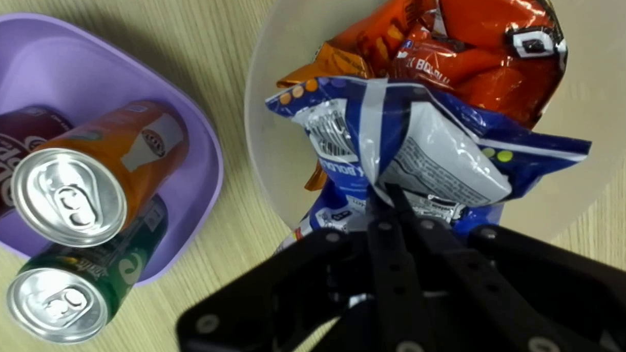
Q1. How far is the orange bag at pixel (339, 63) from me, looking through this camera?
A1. Around 183 mm.

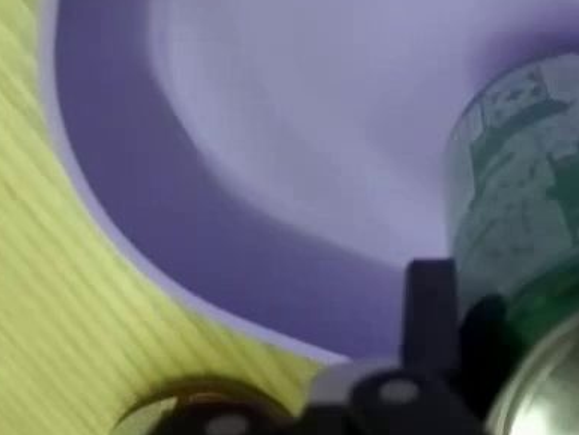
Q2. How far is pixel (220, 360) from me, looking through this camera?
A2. Around 296 mm.

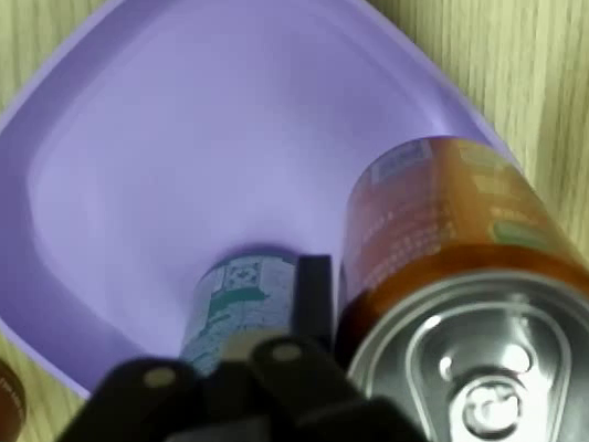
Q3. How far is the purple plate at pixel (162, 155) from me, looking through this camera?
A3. Around 305 mm.

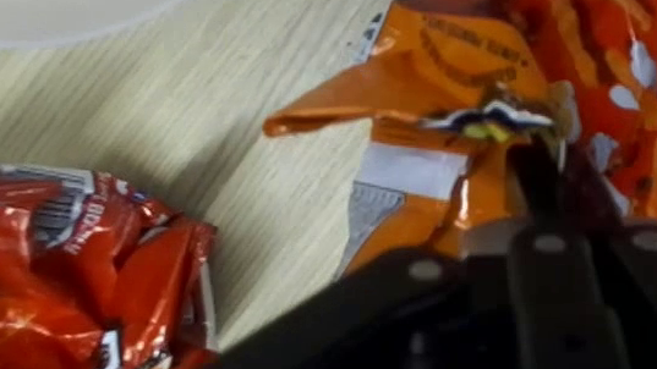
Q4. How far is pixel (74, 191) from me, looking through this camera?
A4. Around 323 mm.

